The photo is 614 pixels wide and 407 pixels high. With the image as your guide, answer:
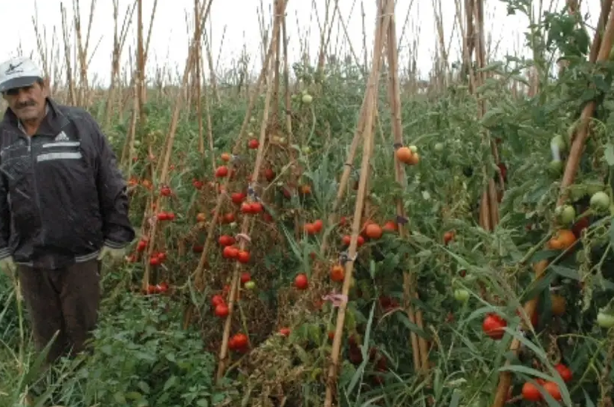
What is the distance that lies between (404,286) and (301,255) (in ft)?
1.61

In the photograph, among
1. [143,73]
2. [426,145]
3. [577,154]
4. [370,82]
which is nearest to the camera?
[577,154]

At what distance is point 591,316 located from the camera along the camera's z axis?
1.77 m

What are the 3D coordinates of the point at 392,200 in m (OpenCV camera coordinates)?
(0.24, -0.01, 2.38)

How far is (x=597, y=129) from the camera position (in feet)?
5.18

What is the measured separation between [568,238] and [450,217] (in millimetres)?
760

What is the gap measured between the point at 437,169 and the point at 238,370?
0.97 m

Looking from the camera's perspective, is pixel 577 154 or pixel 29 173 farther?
pixel 29 173

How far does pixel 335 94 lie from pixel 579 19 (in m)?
2.42

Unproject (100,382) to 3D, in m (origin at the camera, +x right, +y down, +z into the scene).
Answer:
(-0.68, 0.59, 2.70)

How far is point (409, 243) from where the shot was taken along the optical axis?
7.69ft

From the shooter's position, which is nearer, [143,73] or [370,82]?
[370,82]

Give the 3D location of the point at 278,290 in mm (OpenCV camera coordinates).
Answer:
(-98, 299, 2817)

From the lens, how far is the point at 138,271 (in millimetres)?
3665

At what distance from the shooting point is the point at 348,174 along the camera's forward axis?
244 centimetres

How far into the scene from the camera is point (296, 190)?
3.05m

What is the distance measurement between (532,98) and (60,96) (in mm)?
7176

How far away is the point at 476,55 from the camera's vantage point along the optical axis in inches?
109

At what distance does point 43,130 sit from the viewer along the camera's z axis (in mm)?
3237

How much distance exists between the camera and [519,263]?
5.39 feet

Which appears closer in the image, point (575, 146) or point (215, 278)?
point (575, 146)

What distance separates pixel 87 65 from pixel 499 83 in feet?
11.6

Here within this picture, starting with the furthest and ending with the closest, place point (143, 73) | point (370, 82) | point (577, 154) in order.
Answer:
1. point (143, 73)
2. point (370, 82)
3. point (577, 154)
